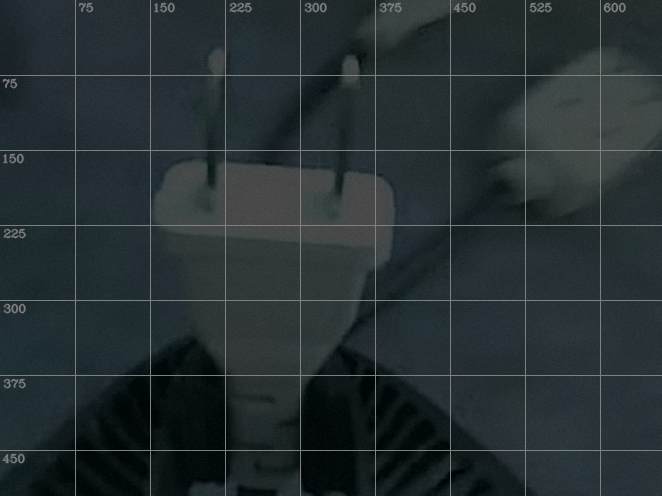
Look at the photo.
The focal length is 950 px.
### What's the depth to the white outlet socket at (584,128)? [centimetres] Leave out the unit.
14.7

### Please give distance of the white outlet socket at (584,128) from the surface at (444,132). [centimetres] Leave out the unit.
2.2

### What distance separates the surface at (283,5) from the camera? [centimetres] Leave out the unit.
14.5

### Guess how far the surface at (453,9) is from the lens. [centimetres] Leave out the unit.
15.0

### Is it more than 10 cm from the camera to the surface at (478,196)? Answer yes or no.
yes

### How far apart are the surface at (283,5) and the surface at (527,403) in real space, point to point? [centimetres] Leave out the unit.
7.1

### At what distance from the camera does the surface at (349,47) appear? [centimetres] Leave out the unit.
14.6

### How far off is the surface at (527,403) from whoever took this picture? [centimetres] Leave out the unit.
14.3

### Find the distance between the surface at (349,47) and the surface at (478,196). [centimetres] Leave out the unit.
3.0

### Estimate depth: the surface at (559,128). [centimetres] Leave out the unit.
14.7

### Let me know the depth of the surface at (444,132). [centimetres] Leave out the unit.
14.7

